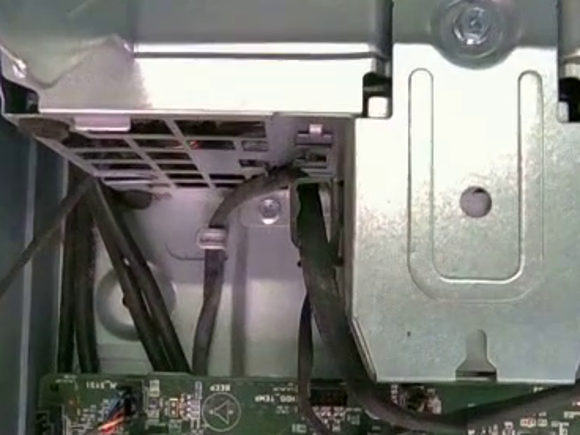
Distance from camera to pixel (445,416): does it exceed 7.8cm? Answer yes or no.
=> Yes
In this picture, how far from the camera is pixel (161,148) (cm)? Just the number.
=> 16.1
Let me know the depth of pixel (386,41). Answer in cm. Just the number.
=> 13.1
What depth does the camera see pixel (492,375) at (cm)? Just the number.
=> 12.0
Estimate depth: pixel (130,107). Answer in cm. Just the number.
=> 13.0
